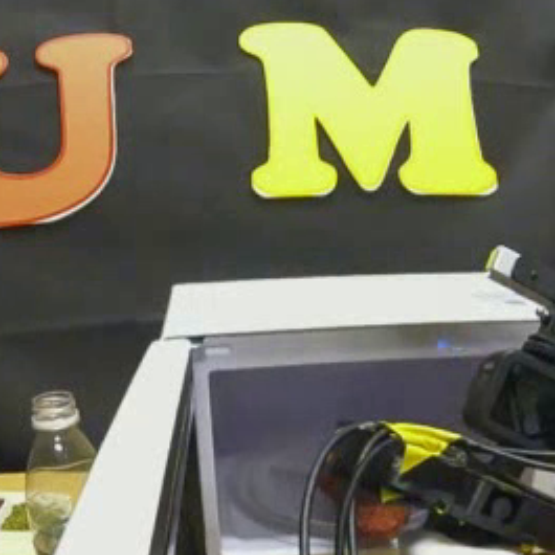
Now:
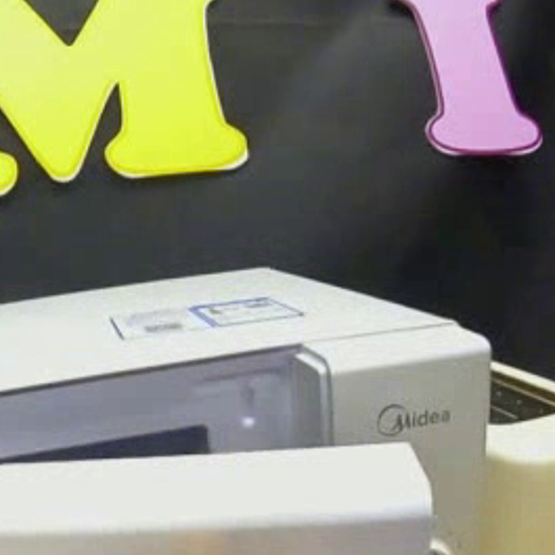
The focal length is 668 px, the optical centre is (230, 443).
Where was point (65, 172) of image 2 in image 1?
[371, 184]
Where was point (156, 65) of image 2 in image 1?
[435, 110]
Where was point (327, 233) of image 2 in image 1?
[551, 249]
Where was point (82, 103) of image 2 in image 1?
[383, 133]
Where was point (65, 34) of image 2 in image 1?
[369, 76]
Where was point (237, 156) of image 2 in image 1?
[490, 186]
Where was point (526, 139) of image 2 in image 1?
out of view
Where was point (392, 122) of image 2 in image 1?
out of view
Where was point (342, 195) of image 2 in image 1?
out of view
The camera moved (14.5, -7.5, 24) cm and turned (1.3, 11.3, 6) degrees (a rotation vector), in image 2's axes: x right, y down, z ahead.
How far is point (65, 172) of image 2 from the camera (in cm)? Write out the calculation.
Match in image 1: (371, 184)
Lens distortion: too large to triangulate
Depth ≈ 59.5 cm
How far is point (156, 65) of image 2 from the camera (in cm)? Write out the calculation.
Match in image 1: (435, 110)
Lens distortion: too large to triangulate
Depth ≈ 58.8 cm
